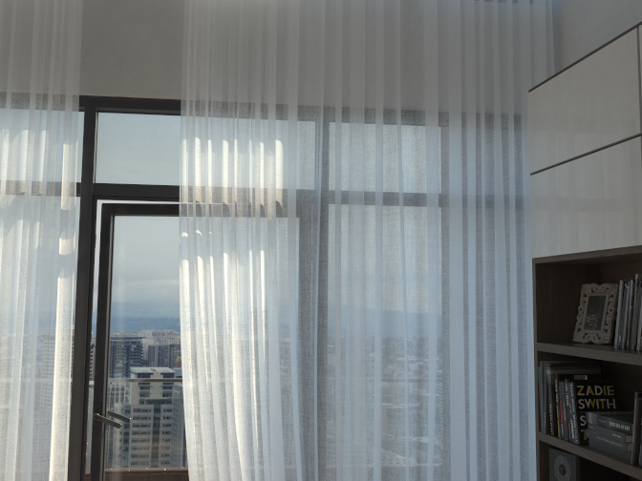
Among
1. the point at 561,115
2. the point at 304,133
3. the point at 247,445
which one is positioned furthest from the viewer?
the point at 304,133

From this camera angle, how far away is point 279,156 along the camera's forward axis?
422 cm

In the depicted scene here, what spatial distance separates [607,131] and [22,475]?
296cm

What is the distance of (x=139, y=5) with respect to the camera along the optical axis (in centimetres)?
421

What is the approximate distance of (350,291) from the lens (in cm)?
415

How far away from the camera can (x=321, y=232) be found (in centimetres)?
422

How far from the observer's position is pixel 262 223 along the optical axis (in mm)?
4145

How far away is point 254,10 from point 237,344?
1.63 meters

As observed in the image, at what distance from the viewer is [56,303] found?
12.8 feet

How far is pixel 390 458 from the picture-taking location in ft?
13.4

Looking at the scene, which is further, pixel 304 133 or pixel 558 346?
pixel 304 133

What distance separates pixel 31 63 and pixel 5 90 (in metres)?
0.18

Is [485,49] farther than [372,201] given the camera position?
Yes

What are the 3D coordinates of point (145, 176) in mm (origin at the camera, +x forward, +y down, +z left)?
(4294, -329, 894)

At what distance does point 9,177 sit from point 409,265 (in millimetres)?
1977

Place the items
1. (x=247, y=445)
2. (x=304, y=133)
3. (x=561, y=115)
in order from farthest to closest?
(x=304, y=133)
(x=247, y=445)
(x=561, y=115)

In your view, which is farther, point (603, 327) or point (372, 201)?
point (372, 201)

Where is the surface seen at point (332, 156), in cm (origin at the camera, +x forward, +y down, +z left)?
(414, -42, -6)

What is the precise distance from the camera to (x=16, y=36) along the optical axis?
12.9ft

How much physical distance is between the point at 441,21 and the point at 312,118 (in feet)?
2.92

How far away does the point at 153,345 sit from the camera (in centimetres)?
438

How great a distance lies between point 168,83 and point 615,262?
2.29m

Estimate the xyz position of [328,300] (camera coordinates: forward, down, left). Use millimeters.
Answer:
(4150, 289, -34)
